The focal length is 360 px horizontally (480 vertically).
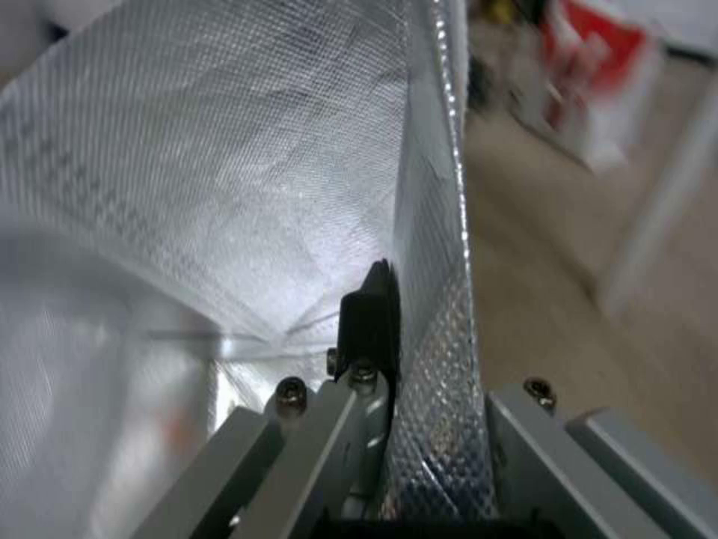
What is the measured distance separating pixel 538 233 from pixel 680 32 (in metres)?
2.118

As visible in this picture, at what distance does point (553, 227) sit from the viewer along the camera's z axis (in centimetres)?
83.9

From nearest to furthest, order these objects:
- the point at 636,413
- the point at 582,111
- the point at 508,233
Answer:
1. the point at 636,413
2. the point at 508,233
3. the point at 582,111

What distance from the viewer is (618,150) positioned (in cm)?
115.1

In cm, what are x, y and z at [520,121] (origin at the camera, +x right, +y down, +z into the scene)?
(52.8, -37.6, 120.7)

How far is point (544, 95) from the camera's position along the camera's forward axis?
109.6 centimetres

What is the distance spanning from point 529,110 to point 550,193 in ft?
1.096

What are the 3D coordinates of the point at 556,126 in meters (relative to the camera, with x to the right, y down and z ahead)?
(0.586, -0.329, 1.094)

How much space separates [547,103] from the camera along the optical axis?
3.593ft

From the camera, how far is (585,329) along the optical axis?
642 millimetres

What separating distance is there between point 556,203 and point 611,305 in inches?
11.61

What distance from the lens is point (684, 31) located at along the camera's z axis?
80.68 inches

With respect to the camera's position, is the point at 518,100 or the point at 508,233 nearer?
the point at 508,233

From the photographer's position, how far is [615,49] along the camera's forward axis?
92.9 centimetres

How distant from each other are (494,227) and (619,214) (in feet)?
1.218

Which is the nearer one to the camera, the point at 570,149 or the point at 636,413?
the point at 636,413

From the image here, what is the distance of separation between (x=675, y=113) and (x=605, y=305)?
49.40 inches

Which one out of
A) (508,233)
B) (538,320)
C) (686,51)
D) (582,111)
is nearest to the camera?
(538,320)

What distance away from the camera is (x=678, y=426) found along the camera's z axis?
0.527m

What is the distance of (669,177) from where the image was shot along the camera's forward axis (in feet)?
1.774

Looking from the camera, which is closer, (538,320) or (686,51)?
(538,320)

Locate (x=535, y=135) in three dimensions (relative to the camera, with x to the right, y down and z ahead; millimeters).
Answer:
(555, -328, 1159)

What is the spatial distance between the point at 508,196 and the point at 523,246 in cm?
16.0
